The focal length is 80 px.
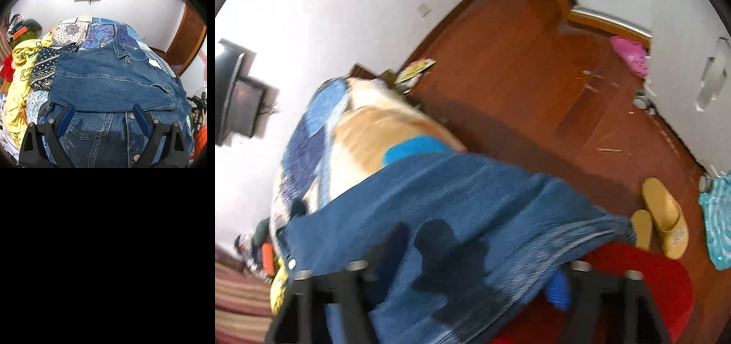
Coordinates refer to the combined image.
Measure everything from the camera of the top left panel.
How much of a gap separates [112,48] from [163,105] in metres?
0.270

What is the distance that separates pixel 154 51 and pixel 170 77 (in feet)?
5.972

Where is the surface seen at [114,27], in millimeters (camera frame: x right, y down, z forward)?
(78, -408, 470)

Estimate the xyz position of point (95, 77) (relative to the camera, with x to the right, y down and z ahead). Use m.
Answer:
(-0.023, -0.018, 0.235)

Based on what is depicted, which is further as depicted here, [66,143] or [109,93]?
[109,93]

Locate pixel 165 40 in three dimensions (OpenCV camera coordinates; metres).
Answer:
(1.630, -1.138, 1.375)

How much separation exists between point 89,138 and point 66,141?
5.1cm

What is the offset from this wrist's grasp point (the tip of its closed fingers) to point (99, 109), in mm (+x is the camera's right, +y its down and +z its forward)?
(-9, 25, 47)

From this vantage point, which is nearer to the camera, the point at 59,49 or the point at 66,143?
the point at 66,143

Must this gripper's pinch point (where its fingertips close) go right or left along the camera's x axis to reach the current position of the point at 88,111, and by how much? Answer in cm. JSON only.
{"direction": "left", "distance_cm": 3.5}

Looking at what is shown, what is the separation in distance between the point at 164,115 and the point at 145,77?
15.5 cm

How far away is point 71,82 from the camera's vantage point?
225 millimetres

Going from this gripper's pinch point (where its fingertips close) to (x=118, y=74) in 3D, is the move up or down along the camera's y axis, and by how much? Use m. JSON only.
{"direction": "up", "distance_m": 0.064}

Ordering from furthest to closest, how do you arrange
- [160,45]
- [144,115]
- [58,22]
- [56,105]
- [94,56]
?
[160,45]
[58,22]
[94,56]
[56,105]
[144,115]

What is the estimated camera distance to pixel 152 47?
1.625m

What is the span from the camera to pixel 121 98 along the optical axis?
197mm

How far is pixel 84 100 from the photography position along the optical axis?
0.191 meters

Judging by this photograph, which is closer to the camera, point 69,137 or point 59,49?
point 69,137

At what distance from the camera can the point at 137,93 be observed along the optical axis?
21.0 centimetres

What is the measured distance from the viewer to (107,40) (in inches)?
16.16

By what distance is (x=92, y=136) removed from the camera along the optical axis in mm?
137

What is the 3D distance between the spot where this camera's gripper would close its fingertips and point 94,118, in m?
0.062

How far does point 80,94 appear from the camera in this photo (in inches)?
7.90

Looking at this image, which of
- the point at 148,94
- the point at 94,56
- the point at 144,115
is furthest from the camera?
the point at 94,56

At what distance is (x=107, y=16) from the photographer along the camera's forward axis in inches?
39.72

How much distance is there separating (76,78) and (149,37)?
1.922 metres

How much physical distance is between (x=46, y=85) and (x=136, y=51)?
1.340 feet
